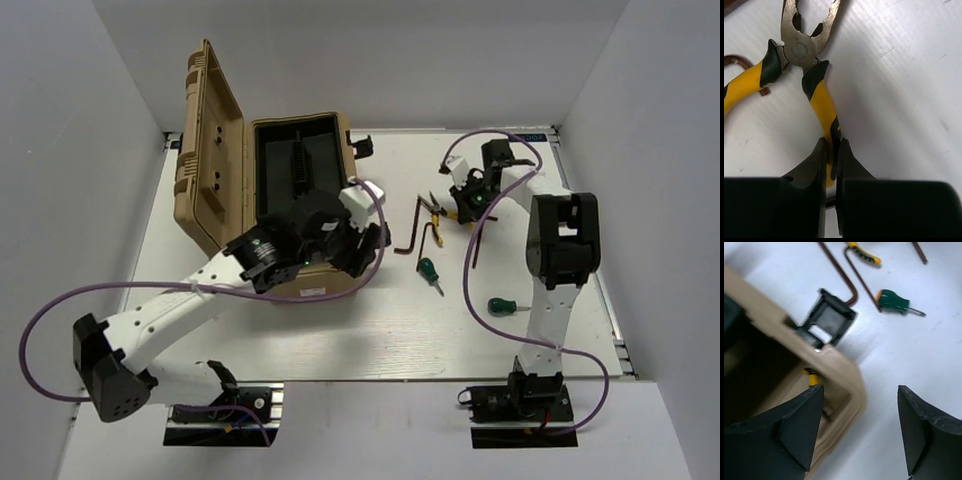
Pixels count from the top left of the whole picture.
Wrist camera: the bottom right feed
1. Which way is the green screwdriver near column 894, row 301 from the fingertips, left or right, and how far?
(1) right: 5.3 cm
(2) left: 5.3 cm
1
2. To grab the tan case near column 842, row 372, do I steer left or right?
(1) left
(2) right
1
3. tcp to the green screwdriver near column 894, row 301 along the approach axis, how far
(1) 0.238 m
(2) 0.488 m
1
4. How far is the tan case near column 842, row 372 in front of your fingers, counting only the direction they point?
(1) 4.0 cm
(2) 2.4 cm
1
